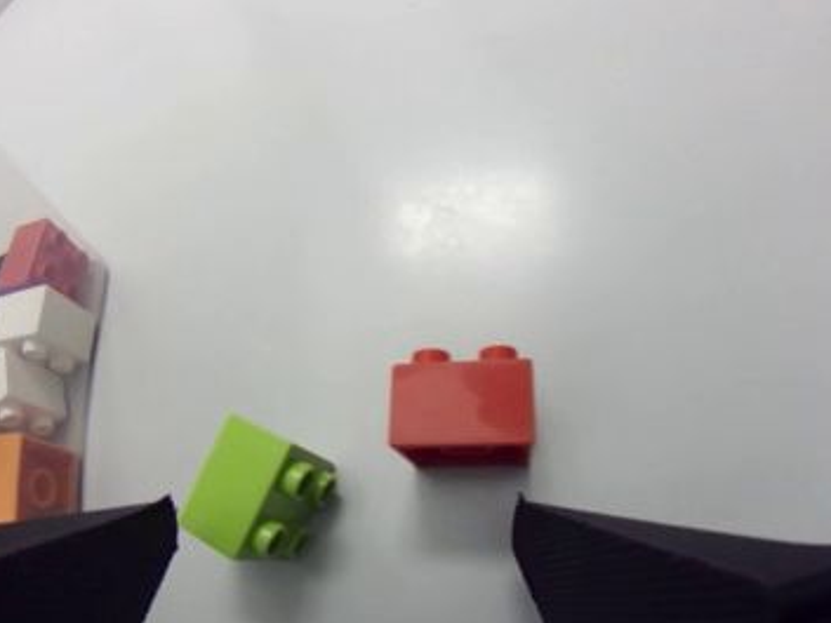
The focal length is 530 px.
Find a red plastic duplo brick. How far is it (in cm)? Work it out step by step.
Position in the image: (460, 410)
Endpoints: (389, 406), (533, 406)
Size in pixels = 533 - 389 = 144 px
Real size ≈ 3.2 cm
Depth = focal length · real size / size in pixels = 530 · 3.2 / 144 = 11.8 cm
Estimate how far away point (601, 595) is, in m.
0.071
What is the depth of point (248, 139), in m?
0.206
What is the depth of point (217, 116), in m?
0.218
